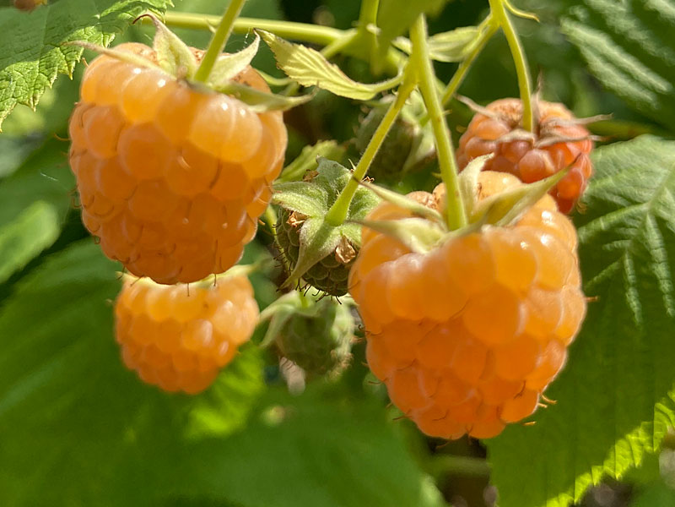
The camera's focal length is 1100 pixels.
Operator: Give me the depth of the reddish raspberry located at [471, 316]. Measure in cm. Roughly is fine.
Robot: The camera is 9 centimetres from the reddish raspberry located at [471, 316].
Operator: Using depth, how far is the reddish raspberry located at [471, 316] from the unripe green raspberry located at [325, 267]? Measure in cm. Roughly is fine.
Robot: I get 2 centimetres.
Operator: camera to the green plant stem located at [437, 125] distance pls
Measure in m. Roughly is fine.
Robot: The depth is 0.10 metres.
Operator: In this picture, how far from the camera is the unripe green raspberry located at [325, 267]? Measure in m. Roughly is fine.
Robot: Approximately 0.10 metres.
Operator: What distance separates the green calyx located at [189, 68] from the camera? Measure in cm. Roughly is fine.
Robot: It's 10 centimetres away.
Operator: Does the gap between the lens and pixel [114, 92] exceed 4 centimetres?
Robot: Yes.
